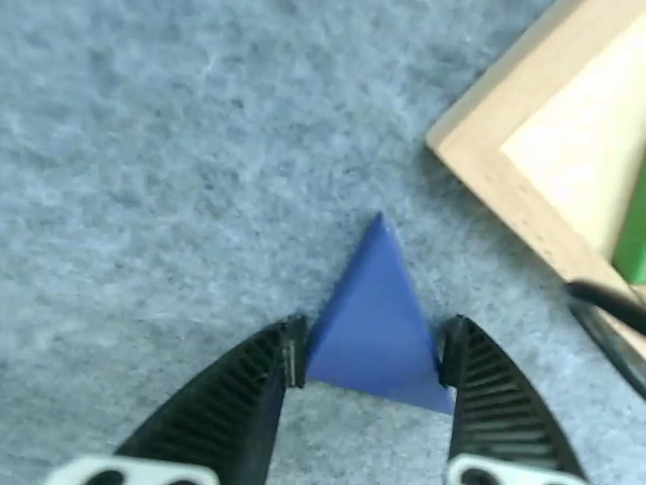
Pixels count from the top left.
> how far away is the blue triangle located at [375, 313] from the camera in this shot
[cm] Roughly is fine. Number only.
11
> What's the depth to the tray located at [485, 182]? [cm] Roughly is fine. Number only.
9
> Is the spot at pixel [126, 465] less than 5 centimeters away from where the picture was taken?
No
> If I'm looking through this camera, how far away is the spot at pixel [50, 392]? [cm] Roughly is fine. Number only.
12
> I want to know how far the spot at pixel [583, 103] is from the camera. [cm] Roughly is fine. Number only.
9
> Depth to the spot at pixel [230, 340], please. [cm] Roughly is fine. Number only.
12
